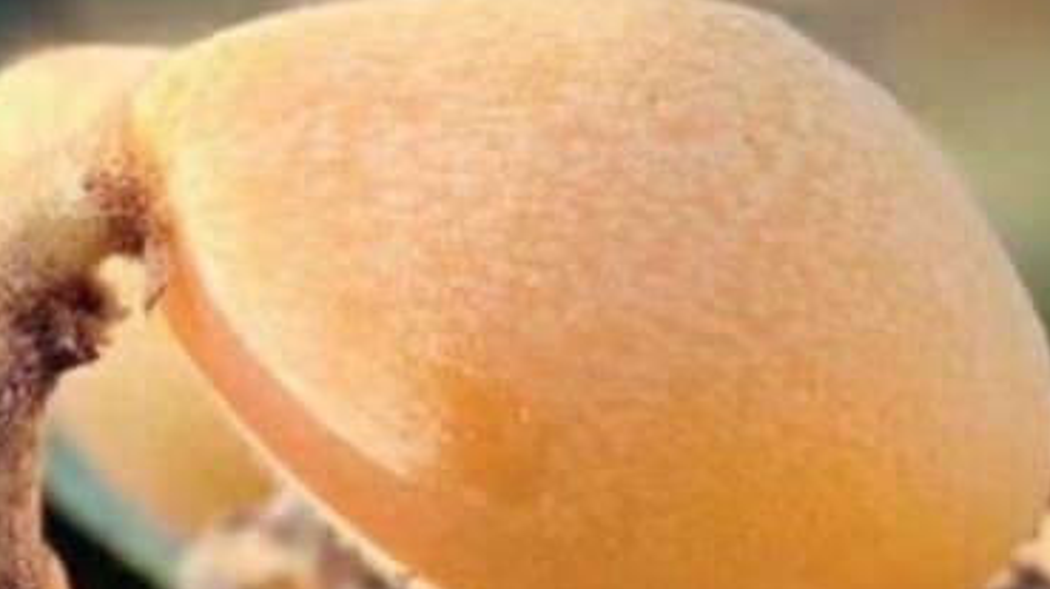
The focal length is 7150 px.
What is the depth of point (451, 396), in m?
0.301
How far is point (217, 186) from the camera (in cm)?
30.1
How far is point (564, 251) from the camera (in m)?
0.300
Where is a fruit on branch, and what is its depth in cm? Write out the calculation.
Location: (604, 320)
Opposite edges: (129, 101), (1031, 516)
Apparent size = √((1031 − 129)² + (516 − 101)²) = 993 px
Actual size ≈ 4.2 cm
Depth = focal length × actual size / apparent size = 7150 × 4.2 / 993 = 30.2 cm
